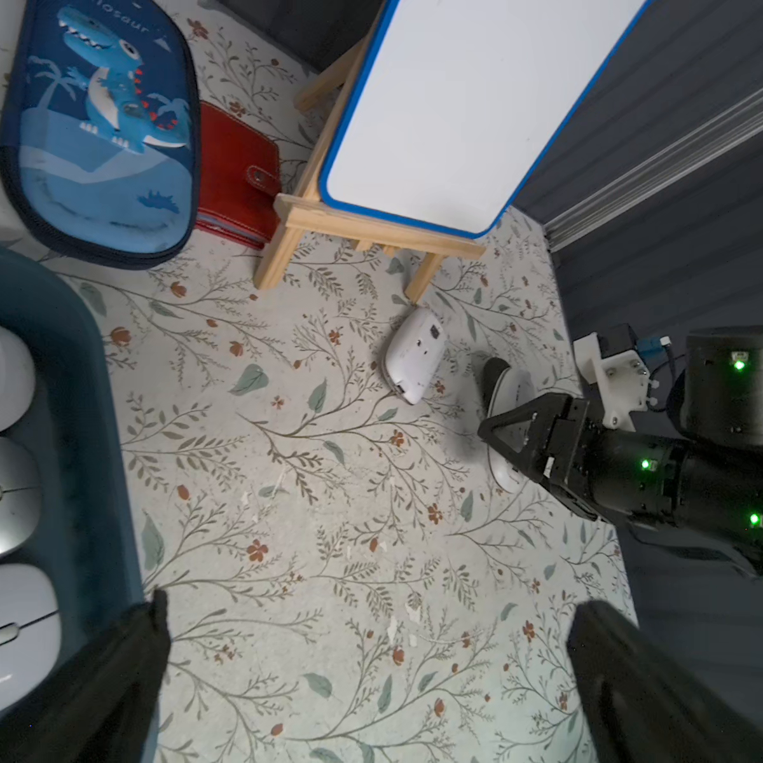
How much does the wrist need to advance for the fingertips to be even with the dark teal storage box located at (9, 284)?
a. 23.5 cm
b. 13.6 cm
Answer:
b. 13.6 cm
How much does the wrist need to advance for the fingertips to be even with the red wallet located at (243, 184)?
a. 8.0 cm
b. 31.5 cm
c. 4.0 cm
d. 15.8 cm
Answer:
b. 31.5 cm
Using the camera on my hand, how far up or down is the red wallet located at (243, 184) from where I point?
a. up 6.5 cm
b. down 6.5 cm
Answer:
a. up 6.5 cm
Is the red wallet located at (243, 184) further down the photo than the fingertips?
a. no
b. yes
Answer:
a. no
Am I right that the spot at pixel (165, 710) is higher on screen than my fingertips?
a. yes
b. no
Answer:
b. no
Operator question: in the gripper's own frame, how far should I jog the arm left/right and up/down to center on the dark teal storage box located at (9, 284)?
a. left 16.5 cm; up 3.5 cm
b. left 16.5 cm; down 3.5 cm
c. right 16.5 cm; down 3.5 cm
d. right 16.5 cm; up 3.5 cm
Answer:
a. left 16.5 cm; up 3.5 cm
